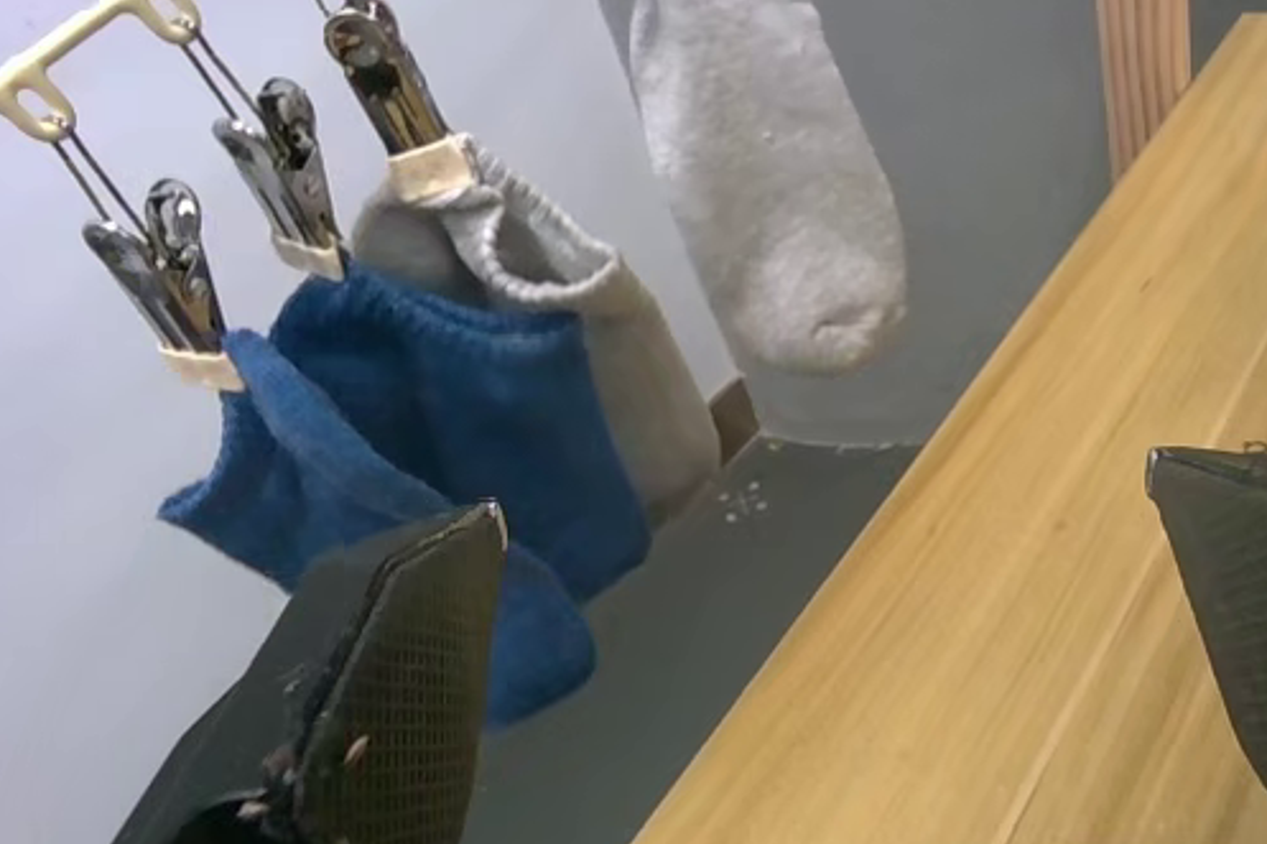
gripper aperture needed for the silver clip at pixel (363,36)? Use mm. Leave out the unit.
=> 18
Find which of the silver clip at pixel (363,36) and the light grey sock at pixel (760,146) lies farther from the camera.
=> light grey sock
